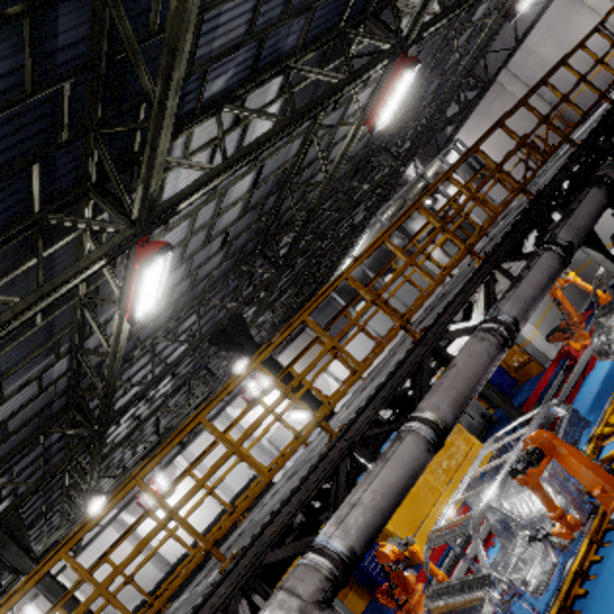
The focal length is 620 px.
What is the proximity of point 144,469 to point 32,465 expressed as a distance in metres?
11.3

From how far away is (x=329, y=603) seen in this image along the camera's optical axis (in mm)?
5440

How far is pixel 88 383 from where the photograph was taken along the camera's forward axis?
49.7 feet

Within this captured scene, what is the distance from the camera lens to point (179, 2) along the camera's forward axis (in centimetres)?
646

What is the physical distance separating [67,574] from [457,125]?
27.0 m

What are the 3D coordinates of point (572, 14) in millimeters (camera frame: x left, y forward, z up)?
(-9674, 26342, 10431)

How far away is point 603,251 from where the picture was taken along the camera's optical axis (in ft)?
35.1

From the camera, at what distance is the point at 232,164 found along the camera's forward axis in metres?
10.3

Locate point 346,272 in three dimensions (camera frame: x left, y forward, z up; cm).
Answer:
(-49, 853, 37)

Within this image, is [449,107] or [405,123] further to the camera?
[449,107]

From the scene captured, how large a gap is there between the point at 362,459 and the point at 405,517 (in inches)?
361

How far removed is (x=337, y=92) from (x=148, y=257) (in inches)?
207

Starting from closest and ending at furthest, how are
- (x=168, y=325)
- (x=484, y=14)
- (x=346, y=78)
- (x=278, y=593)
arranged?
(x=278, y=593) → (x=346, y=78) → (x=168, y=325) → (x=484, y=14)

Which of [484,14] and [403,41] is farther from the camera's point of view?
[484,14]

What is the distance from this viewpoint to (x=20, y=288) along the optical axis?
9.47 meters

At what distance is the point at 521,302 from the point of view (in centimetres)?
854

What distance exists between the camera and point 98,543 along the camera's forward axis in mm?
26859

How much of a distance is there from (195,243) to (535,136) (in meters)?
17.2

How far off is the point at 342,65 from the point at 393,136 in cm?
1067

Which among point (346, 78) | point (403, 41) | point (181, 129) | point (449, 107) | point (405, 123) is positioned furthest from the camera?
point (449, 107)

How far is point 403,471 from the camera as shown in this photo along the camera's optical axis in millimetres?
6452

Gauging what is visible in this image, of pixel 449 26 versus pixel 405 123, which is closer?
pixel 449 26

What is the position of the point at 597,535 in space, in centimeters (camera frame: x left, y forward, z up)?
(-441, 937, -353)
